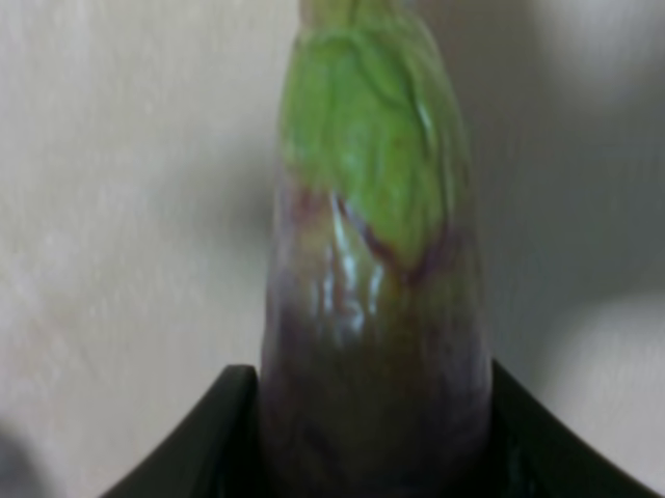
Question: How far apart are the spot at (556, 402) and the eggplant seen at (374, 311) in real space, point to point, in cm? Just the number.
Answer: 11.1

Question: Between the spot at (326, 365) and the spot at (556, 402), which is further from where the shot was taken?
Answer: spot at (556, 402)

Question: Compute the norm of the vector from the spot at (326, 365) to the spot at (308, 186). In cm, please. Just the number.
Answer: 2.4

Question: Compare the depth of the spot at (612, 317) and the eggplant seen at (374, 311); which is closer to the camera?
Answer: eggplant seen at (374, 311)

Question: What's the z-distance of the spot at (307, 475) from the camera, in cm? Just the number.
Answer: 8.8

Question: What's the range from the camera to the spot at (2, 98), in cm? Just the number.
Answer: 11.7

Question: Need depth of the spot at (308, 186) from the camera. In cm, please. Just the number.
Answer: 8.4

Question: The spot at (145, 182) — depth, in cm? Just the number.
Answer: 12.8

